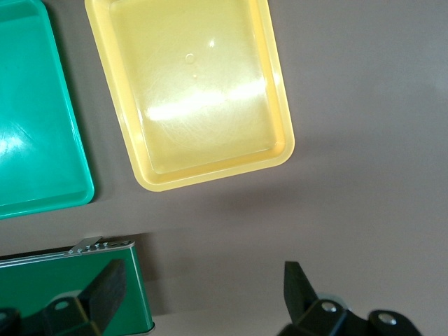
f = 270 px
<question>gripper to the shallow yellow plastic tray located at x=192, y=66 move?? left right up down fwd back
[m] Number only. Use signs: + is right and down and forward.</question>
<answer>-0.041, -0.193, 0.298</answer>
